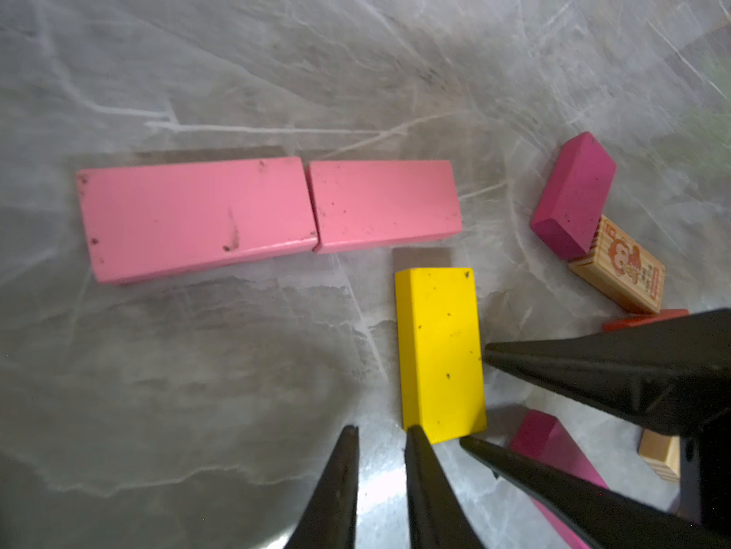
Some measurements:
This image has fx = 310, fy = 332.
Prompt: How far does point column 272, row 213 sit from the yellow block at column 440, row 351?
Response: 7.5 centimeters

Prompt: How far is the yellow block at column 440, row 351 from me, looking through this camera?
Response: 11.6 centimeters

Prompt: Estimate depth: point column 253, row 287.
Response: 11.0 centimeters

